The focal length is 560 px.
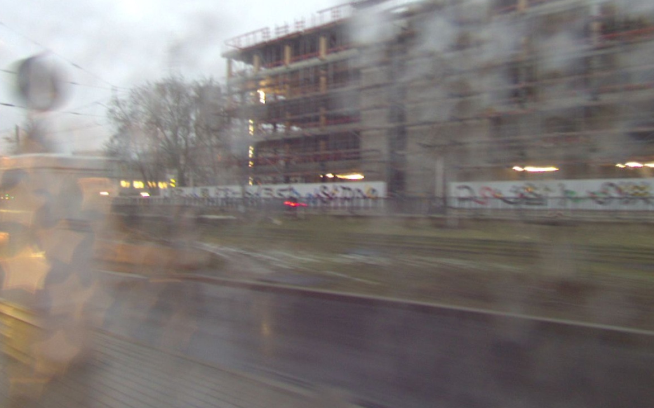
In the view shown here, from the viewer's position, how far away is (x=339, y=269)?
12.6m

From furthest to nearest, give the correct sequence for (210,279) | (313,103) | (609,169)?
(313,103) > (609,169) > (210,279)

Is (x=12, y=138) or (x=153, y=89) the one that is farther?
(x=12, y=138)

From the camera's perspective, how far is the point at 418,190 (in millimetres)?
48347

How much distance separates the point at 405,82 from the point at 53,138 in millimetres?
40816

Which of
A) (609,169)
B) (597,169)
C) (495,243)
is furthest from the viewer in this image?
(609,169)

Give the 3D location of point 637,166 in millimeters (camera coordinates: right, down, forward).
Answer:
(21543, -2534, 39515)

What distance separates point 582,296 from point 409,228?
22.0m

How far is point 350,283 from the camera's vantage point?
1022 cm

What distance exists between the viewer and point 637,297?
313 inches

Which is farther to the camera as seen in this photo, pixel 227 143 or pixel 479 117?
pixel 227 143

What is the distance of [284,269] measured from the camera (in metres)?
12.6

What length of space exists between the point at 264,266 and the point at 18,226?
11.5 meters

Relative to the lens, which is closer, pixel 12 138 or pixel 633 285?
pixel 633 285

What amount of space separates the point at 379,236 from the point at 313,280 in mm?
16291

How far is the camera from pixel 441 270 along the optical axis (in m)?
12.2

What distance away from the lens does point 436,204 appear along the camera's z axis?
50333 mm

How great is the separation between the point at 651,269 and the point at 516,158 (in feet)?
116

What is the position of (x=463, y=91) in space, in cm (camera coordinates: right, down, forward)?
(1181, -947, 4857)

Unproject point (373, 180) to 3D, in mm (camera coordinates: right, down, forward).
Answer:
(4629, -2234, 55022)

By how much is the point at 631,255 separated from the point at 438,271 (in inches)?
282

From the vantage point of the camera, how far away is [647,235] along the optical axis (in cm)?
2285

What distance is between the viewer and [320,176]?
59.4 meters
